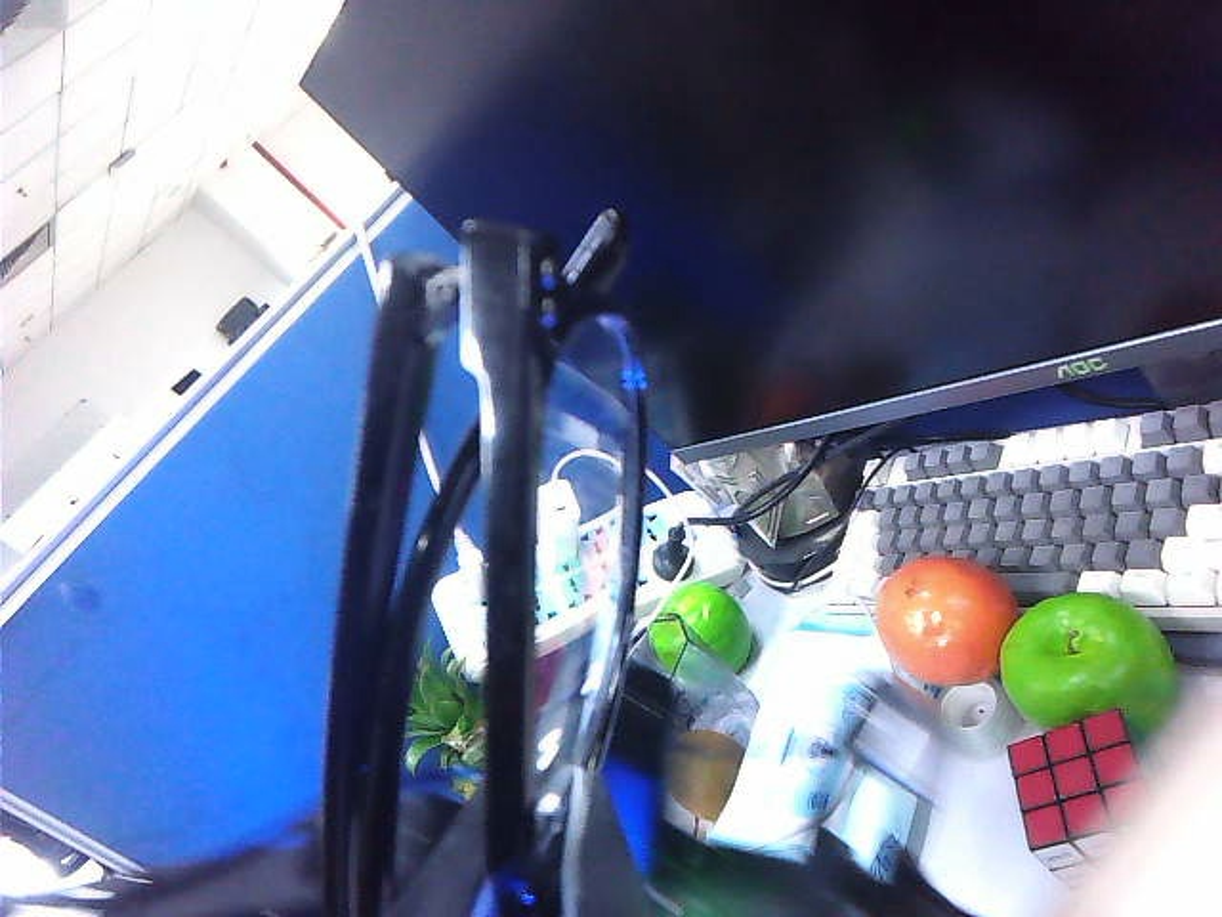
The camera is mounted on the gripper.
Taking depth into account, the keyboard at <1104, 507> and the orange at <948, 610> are 11.7 centimetres apart.
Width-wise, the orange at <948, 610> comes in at 7.4 centimetres.
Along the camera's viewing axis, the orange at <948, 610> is 48.9 centimetres out.
